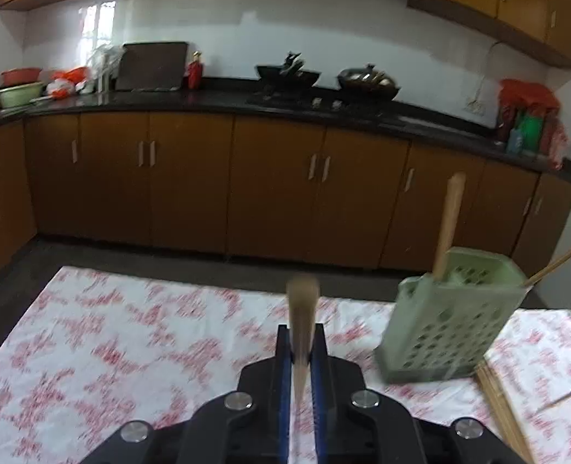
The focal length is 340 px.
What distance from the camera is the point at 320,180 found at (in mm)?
1441

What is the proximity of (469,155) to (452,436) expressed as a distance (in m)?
1.594

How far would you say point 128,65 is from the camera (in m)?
1.641

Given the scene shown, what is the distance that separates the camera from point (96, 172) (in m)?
1.410

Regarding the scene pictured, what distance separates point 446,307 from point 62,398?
1.256 feet

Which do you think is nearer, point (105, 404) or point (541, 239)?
point (105, 404)

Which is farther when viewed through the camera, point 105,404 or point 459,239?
point 459,239

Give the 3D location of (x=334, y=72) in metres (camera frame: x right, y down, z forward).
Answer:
(0.267, -0.907, 1.741)

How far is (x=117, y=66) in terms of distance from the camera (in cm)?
163.7

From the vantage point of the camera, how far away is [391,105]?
71.12 inches

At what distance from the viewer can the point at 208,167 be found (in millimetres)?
1414

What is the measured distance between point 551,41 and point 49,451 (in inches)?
93.71

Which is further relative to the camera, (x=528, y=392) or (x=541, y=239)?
(x=541, y=239)

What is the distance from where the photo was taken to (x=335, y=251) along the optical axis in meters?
1.602

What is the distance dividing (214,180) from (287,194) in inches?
12.89

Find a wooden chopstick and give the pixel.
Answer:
(302,318)

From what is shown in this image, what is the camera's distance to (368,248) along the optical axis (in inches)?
62.63

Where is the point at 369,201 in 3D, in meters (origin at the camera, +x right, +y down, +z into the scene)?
(0.377, -0.142, 1.480)

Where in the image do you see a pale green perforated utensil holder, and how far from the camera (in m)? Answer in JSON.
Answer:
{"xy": [447, 326], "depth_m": 0.292}
